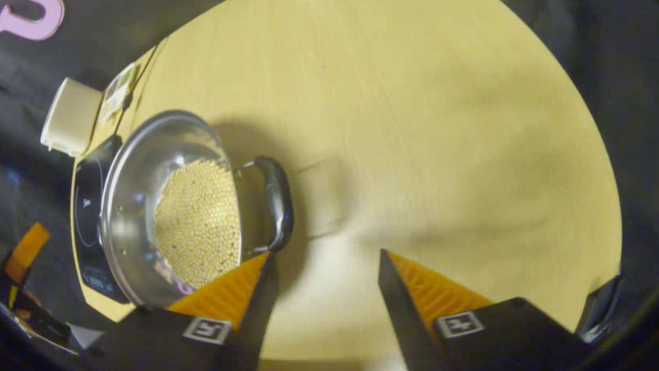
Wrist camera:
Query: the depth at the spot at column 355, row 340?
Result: about 210 millimeters
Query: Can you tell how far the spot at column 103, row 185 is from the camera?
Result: about 318 millimeters
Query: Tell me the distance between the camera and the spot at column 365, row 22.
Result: about 258 millimeters
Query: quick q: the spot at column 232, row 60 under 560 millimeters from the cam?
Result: yes
